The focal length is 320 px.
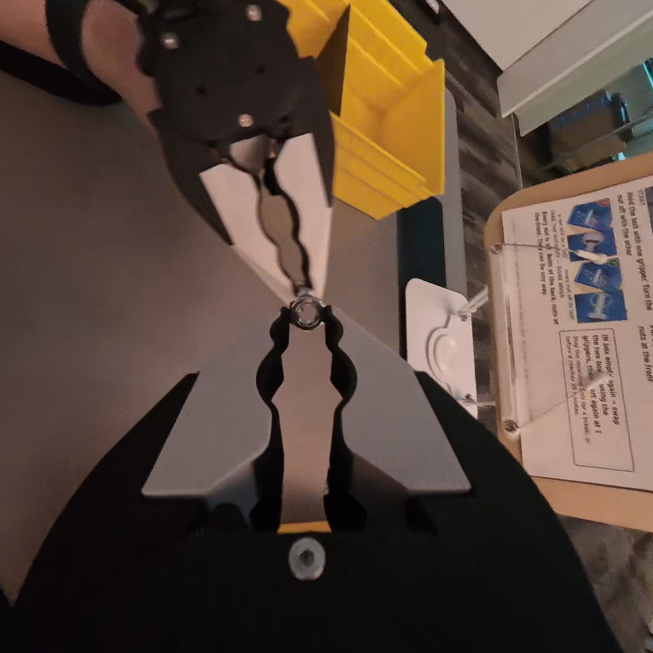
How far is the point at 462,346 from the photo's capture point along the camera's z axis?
1.747ft

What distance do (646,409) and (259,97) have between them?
0.379 metres

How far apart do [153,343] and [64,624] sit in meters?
0.256

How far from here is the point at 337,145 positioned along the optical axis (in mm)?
339

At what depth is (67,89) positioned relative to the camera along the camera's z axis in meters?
0.261

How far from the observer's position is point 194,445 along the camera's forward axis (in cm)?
7.1

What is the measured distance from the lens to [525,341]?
1.108 ft

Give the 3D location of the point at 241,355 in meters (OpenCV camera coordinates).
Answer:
(-0.028, 0.009, 0.101)

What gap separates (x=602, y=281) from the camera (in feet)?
1.052

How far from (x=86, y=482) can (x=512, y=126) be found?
12.437ft

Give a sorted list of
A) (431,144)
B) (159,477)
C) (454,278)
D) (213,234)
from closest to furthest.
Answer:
1. (159,477)
2. (213,234)
3. (431,144)
4. (454,278)

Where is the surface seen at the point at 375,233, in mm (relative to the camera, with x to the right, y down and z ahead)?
(68, -133, 465)

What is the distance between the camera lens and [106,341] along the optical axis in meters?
0.248

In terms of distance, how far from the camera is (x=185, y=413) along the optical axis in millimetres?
79

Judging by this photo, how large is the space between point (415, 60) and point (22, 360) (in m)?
0.558

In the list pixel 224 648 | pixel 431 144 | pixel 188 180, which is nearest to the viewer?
pixel 224 648

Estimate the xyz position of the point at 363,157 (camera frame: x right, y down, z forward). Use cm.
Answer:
(3.9, -18.1, 35.0)

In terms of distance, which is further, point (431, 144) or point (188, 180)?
point (431, 144)

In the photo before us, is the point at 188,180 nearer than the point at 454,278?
Yes

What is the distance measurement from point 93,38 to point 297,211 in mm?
173

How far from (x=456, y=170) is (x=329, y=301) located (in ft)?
1.445

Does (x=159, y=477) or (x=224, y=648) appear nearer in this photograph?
(x=224, y=648)

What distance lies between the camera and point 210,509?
0.061 m
